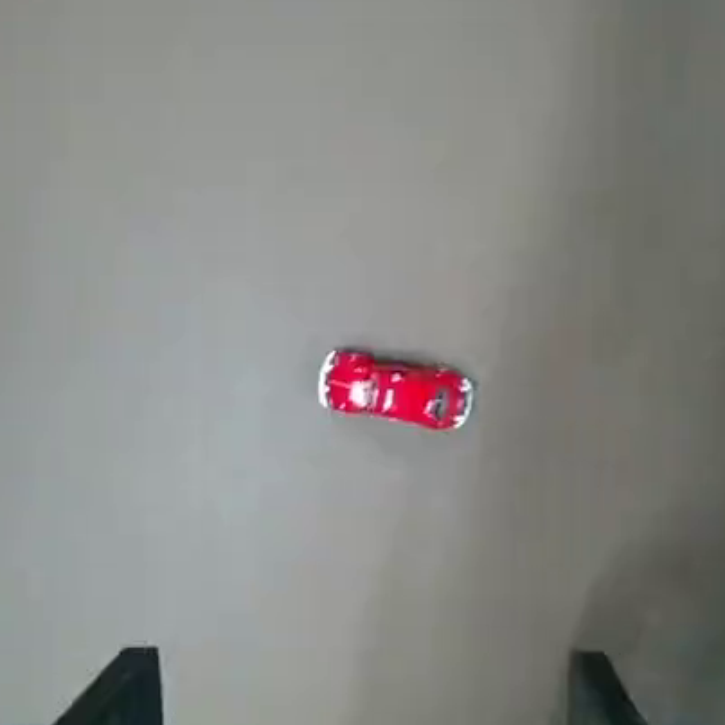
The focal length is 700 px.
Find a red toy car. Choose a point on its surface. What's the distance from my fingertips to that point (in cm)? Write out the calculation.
Where the fingertips would meet: at (369, 660), depth ≈ 15.6 cm
Red toy car: at (429, 396), depth ≈ 52.4 cm
Ahead = object depth - fingertip depth = 52.4 - 15.6 = 36.8 cm
Right of the fingertips ≈ 2.5 cm
Down from the fingertips ≈ -7.9 cm
Total distance = √(ahead² + right² + down²) = √(36.8² + 2.5² + (-7.9)²) = 37.7 cm
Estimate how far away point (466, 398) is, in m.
0.545
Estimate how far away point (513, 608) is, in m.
0.592
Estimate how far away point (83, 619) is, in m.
0.600
